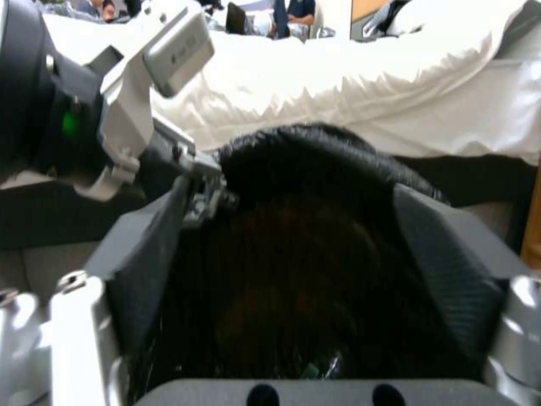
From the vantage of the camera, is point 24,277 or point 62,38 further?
point 24,277

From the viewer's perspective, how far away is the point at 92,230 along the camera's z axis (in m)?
0.713

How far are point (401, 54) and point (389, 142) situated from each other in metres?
0.170

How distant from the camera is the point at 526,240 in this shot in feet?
3.151

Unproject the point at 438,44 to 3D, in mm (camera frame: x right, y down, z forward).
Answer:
(446, -315, 730)

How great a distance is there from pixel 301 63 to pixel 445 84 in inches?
15.81

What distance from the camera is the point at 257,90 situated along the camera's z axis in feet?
2.095

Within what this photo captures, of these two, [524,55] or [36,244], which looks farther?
[524,55]

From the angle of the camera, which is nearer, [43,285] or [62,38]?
[62,38]

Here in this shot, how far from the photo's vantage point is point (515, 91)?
32.64 inches

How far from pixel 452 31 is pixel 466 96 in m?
0.142

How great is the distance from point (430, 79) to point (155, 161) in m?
0.741

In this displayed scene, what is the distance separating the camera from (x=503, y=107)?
827 mm

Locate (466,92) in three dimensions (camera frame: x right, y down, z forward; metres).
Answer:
(0.556, -0.236, 0.778)

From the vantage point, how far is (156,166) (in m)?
0.220

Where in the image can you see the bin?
(295,266)

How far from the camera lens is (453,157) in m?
0.838

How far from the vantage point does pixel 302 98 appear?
25.43 inches
